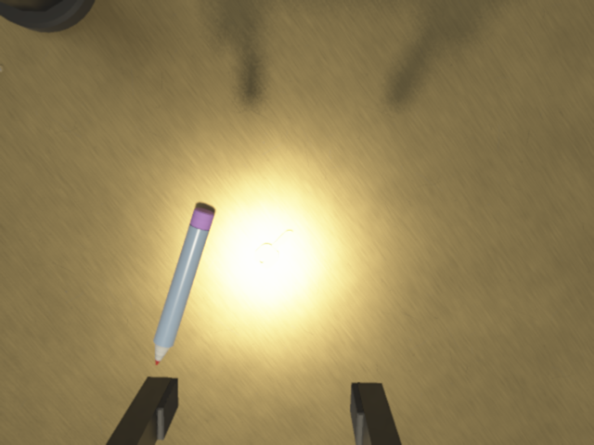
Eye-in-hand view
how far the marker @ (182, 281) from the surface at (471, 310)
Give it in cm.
25.4 centimetres.
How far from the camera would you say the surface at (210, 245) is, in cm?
44.7 centimetres.
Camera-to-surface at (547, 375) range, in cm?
46.9 centimetres.
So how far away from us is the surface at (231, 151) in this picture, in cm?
43.3 centimetres.
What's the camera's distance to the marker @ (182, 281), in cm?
43.4 centimetres.
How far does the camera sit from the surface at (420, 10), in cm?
41.5 centimetres.
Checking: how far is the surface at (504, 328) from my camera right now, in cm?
46.1 centimetres.
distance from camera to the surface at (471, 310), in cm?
45.8 centimetres.
